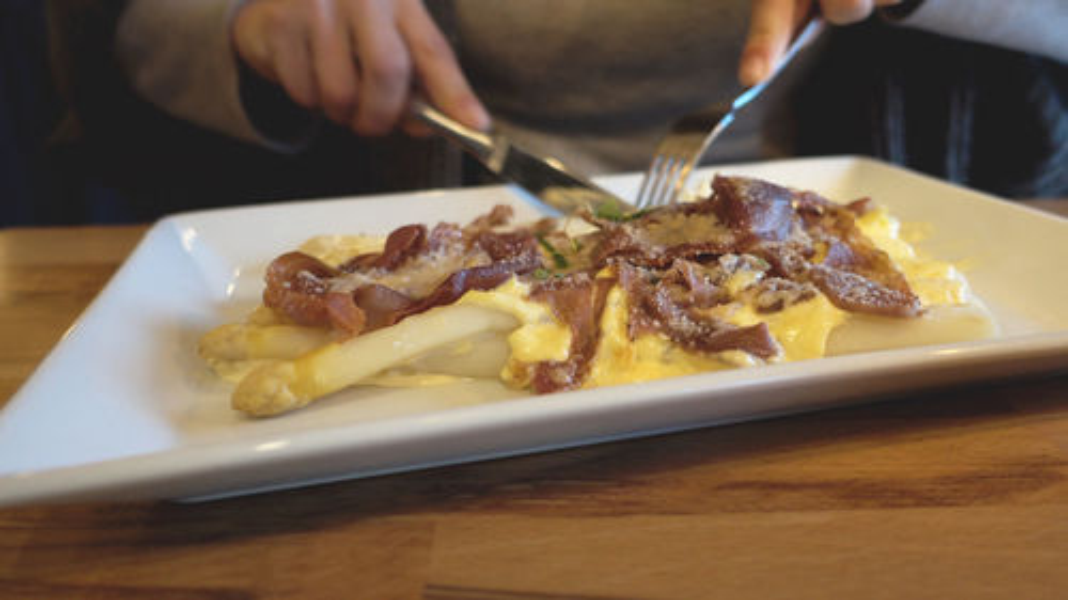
### Which is closest to the camera between the silver knife at column 526, row 167 and the white asparagus at column 362, row 357?
The white asparagus.

### Given the food on plate at column 592, row 300 and the metal fork at column 703, row 133, return the one closer to the camera.
The food on plate.

### Measure longest side of the food on plate at column 592, row 300.
0.205 m.

### What's the as-the-crow-flies distance from the white asparagus at column 362, row 357 to the food on plate at column 592, row 300?
0.061 m.

### The metal fork at column 703, row 133 and the silver knife at column 526, row 167: distance?
0.070 m.

